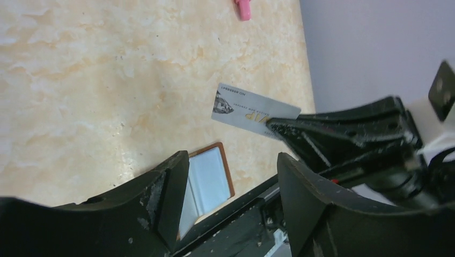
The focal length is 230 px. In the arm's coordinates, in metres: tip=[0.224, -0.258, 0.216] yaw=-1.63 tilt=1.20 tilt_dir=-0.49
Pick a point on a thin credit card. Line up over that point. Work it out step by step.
Thin credit card: pixel (243, 109)
Where the gripper would land: (113, 159)
Gap right in the image ~ 0.070 m
Gap up in the image ~ 0.051 m
Image right, in the arm's axes = (cos(yaw), sin(yaw)) = (cos(-1.63), sin(-1.63)) = (-0.059, -0.998)
Image up, in the arm's axes = (-sin(yaw), cos(yaw)) = (0.998, -0.059)
Move = gap right * image right + gap up * image up = 0.070 * (-0.059, -0.998) + 0.051 * (0.998, -0.059) = (0.047, -0.073) m
New position = tip + move = (0.224, -0.258) + (0.047, -0.073) = (0.271, -0.331) m
Length of the move = sqrt(0.047**2 + (-0.073)**2) = 0.087 m
Lined up already (within 0.02 m)? 0.087 >= 0.02, so no
